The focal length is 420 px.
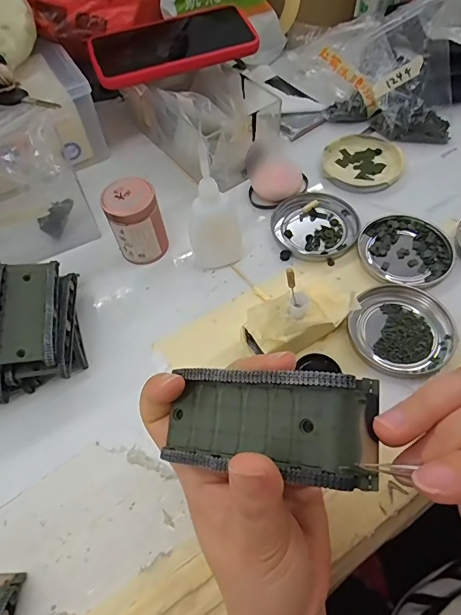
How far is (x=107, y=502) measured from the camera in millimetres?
279

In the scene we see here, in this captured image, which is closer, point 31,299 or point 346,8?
point 31,299

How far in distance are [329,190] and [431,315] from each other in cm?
15.8

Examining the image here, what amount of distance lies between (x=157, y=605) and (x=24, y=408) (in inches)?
6.57

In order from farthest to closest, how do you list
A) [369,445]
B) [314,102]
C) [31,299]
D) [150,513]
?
[314,102], [31,299], [150,513], [369,445]

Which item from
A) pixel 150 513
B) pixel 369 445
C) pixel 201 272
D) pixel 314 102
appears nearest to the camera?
pixel 369 445

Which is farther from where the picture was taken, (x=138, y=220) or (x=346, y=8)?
(x=346, y=8)

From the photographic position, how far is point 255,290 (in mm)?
361

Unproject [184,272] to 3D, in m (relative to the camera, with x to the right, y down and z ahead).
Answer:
(-0.041, -0.032, 0.379)

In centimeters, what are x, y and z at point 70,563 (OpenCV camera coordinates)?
(-9.9, 15.9, 26.1)

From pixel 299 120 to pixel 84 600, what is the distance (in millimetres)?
475

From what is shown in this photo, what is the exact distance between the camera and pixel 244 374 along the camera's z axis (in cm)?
18.4

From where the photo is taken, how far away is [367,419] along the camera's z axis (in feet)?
0.55

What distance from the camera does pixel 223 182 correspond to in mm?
426

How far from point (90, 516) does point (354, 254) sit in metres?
0.29

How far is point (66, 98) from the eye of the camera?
1.355ft

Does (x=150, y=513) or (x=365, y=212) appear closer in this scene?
(x=150, y=513)

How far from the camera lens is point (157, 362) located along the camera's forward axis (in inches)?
13.03

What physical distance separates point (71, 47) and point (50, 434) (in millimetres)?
401

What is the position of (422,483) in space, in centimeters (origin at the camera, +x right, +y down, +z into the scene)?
(6.6, 6.1, 14.5)

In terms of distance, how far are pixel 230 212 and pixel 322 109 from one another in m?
0.23

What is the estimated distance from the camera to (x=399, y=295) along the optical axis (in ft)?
1.13

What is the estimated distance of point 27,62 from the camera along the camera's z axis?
0.44 metres
